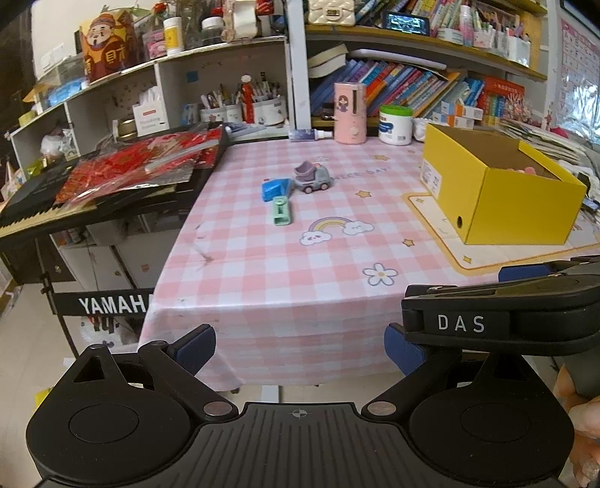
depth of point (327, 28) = 0.545 meters.
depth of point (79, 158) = 0.672 meters.
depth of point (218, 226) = 0.404 meters.
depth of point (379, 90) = 0.717 meters.
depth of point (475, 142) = 0.434 meters.
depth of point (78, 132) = 0.690 meters.
